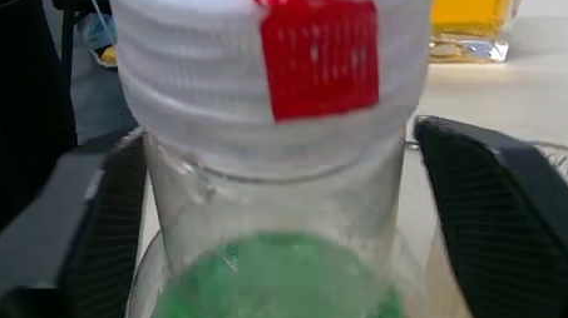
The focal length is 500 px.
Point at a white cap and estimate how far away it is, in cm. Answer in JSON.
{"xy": [192, 66], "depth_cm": 6.2}
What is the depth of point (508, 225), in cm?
6.9
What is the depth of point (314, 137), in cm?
6.4
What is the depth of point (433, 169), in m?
0.09
